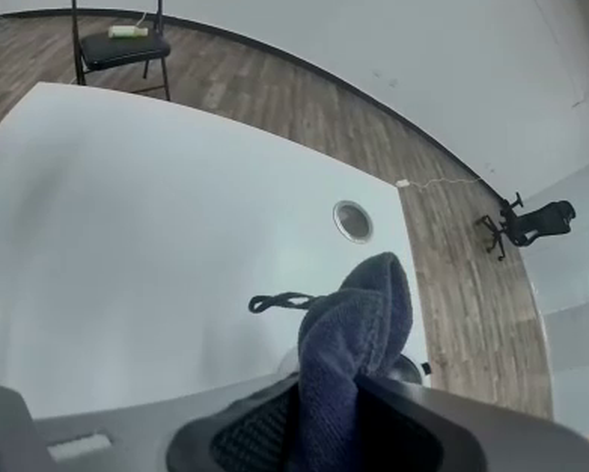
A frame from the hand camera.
Relative to the camera, the point at (291, 113) sits at a depth of 1.60 m.
Along the camera's viewing axis, the point at (303, 131) is 1.56 m out.
The point at (466, 95) lies at a distance from the point at (354, 147) of about 1.60 m.
